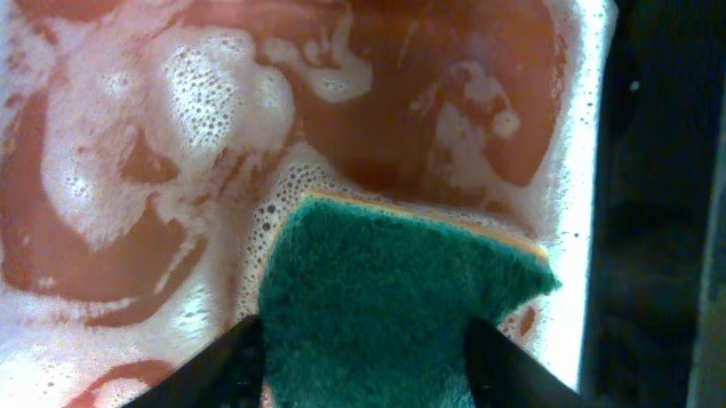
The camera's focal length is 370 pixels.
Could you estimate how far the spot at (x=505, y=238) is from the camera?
Around 10.1 cm
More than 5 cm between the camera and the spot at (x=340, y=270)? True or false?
True
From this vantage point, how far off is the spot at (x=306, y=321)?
Around 9.2 cm
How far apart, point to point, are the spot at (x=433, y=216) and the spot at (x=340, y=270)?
Around 3.0 cm
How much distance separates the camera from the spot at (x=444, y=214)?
Around 10.2 cm
